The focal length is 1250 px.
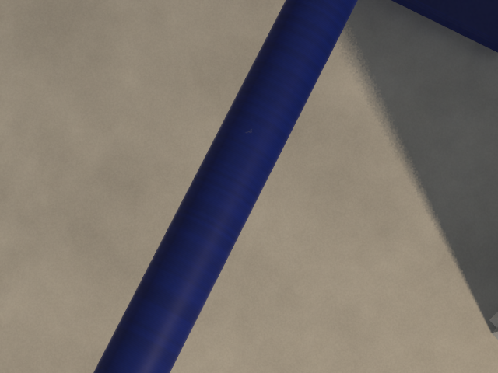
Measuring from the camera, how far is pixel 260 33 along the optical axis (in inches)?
23.34

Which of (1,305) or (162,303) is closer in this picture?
(162,303)

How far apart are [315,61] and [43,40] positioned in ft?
0.720

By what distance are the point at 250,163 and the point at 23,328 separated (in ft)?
0.688

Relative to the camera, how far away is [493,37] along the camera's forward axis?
1.921 ft

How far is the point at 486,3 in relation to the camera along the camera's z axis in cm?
58.8

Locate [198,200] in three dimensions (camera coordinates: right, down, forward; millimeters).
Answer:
(-16, 5, 393)

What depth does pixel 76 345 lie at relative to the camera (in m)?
0.563

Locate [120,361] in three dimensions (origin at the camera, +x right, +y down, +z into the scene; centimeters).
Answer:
(-4.0, 5.4, 38.2)

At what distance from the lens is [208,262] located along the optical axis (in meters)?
0.390

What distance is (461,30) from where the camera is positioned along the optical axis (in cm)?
59.1

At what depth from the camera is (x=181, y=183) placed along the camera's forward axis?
0.578m

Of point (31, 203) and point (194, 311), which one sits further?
point (31, 203)

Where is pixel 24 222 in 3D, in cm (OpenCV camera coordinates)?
(-10.3, 1.7, 57.2)

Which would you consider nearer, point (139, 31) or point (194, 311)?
point (194, 311)

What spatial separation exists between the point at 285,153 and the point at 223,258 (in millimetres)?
194

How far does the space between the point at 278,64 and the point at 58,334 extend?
0.712ft

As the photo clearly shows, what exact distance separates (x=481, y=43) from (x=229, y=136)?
234 millimetres

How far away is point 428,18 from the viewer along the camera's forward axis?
59.6 centimetres

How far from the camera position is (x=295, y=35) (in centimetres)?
40.2
